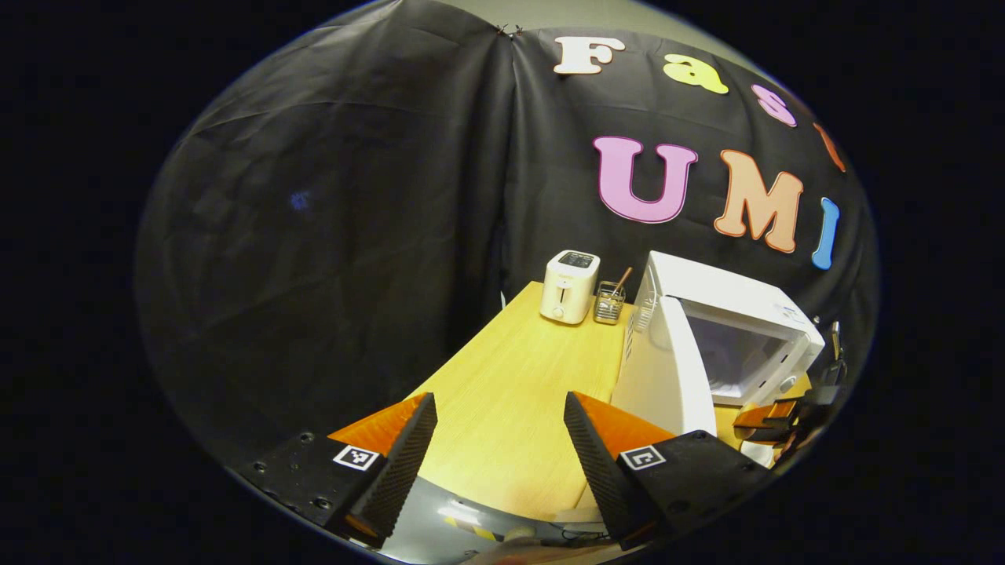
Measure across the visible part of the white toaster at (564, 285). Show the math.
Real span ≈ 12.3 cm
Edge pixels: (543, 281), (592, 292)
Apparent span = √((592 − 543)² + (292 − 281)²) = 50 px
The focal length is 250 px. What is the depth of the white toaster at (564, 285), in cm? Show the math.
Depth = focal length × real span / apparent span = 250 × 12.3 / 50 = 61.5 cm
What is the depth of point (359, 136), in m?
0.351
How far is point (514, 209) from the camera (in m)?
0.813
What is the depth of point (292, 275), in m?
0.324
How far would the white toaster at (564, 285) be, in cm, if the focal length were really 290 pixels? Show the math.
Depth = focal length × real span / apparent span = 290 × 12.3 / 50 = 71.3 cm
